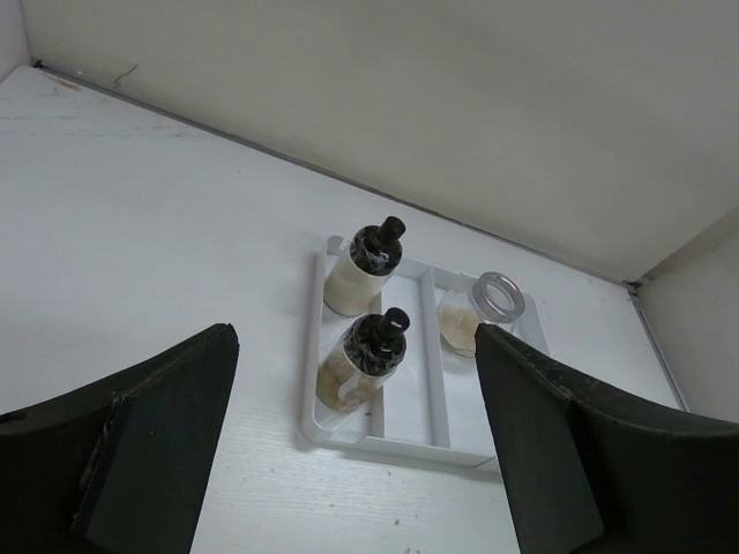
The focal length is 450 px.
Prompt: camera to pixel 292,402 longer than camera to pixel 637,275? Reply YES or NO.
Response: NO

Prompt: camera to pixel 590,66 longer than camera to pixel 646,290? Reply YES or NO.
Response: NO

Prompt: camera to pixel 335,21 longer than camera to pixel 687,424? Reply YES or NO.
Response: YES

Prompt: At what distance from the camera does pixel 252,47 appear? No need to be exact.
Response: 586 mm

